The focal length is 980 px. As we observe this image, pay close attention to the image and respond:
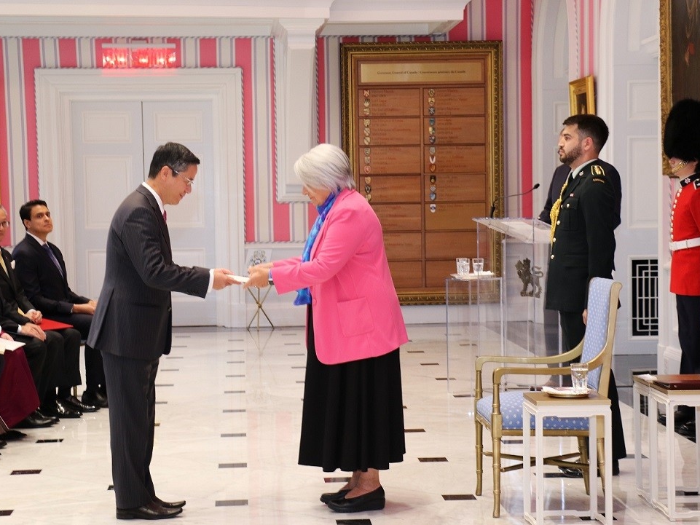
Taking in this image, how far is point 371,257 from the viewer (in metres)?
4.19

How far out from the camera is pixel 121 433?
4032 mm

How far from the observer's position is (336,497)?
4333 millimetres

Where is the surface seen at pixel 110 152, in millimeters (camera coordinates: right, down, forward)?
(-2628, -1206, 10832)

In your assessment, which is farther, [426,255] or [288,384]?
[426,255]

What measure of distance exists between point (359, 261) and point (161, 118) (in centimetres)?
718

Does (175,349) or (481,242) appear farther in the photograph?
(175,349)

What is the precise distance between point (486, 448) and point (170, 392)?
9.36 feet

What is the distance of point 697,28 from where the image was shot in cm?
637

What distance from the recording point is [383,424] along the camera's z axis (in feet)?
13.7

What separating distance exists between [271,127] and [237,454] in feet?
19.5

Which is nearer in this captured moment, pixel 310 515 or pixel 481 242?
pixel 310 515

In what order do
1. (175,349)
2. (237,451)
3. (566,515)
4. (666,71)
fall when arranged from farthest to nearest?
(175,349), (666,71), (237,451), (566,515)

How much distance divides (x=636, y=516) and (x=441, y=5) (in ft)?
22.1

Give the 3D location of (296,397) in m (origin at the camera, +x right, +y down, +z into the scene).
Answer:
(-0.38, 0.96, 6.99)

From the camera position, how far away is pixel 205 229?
36.1 feet

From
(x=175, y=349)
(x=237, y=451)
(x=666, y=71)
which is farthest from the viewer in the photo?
(x=175, y=349)

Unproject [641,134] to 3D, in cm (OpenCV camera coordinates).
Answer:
(244, -108, 823)

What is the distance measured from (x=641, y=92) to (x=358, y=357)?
498 centimetres

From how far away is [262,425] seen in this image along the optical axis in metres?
6.11

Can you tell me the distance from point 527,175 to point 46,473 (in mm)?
7265

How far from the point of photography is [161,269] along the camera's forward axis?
12.8ft

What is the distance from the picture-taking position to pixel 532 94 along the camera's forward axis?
35.8ft
